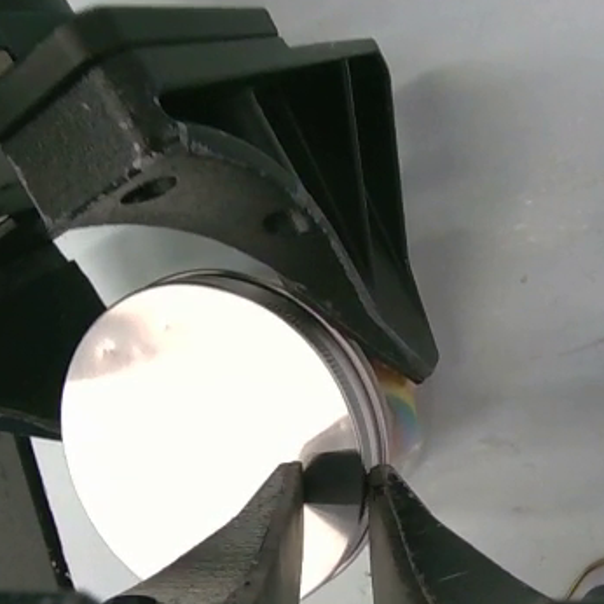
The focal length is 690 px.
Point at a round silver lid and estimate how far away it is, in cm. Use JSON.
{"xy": [203, 386], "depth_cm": 15.7}
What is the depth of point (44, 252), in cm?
20.4
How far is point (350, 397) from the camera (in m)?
0.15
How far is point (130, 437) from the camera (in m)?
0.17
